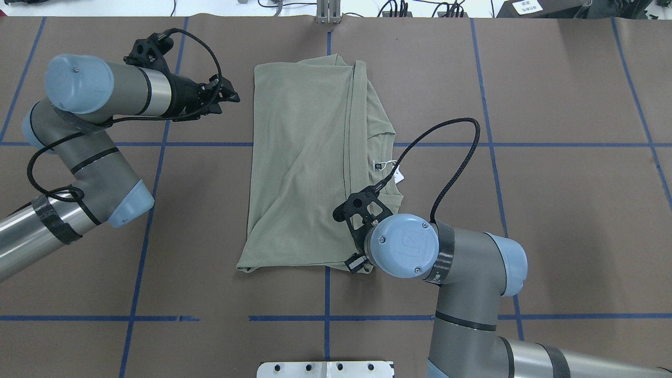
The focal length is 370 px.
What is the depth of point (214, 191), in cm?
85.4
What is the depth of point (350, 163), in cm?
87.2
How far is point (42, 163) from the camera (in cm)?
87.0
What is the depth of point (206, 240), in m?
0.815
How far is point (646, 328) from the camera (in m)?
0.760
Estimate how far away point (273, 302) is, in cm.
76.5
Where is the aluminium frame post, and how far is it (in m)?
(327, 11), 0.992 m
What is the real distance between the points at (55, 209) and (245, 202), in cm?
37.5
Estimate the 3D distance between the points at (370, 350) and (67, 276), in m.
0.656
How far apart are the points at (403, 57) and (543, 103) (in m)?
0.378
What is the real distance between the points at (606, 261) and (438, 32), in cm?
70.5
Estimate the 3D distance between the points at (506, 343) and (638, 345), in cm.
51.3
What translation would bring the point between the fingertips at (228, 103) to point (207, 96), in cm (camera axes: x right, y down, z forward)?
-0.7, 1.2, -10.9
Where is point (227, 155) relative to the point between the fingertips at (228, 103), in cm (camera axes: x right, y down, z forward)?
-3.6, 9.8, 11.4
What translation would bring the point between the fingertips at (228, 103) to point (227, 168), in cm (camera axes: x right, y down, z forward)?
-3.1, 13.2, 9.7
